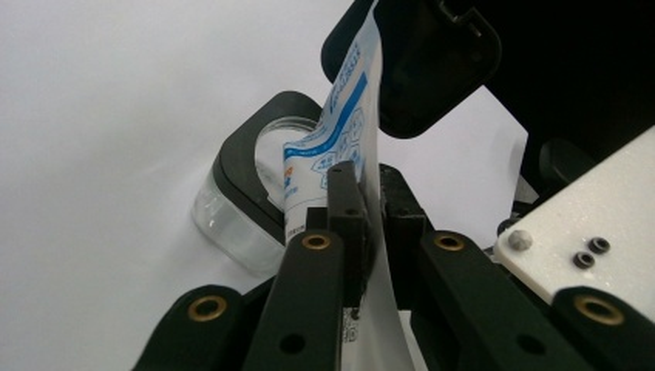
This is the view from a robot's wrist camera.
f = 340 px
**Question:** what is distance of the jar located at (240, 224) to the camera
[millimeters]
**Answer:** around 168mm

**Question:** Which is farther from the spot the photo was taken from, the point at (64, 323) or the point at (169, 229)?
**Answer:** the point at (169, 229)

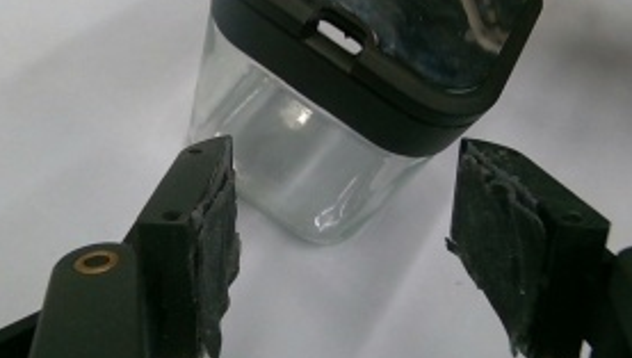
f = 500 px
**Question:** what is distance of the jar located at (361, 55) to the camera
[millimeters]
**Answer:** around 105mm

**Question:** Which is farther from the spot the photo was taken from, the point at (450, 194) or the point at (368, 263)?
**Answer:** the point at (450, 194)

